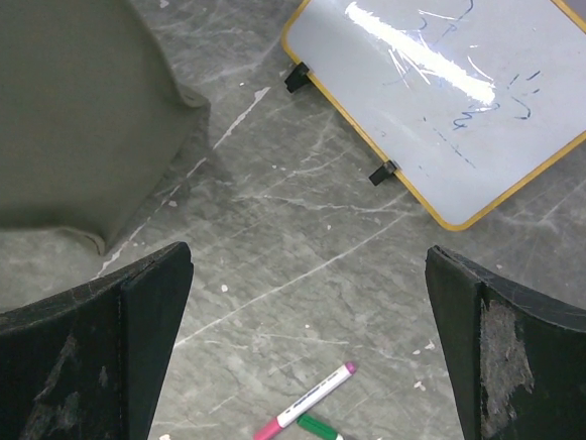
Prompt: Give the lateral move that would center the gripper on the whiteboard at column 471, row 79. Answer in a sentence.
Response: It comes to 14.5 centimeters to the right.

Prompt: Give the lateral move that would center the gripper on the green marker at column 308, row 423. Answer in a sentence.
Response: It comes to 1.2 centimeters to the left.

Prompt: Give the lateral move that would center the gripper on the pink-tipped marker at column 346, row 371. Answer in a sentence.
Response: It comes to 2.7 centimeters to the right.

Prompt: In the direction the gripper is pointing, how far off is the whiteboard at column 471, row 79? Tell me briefly.
Response: 25.2 centimeters along the approach axis.

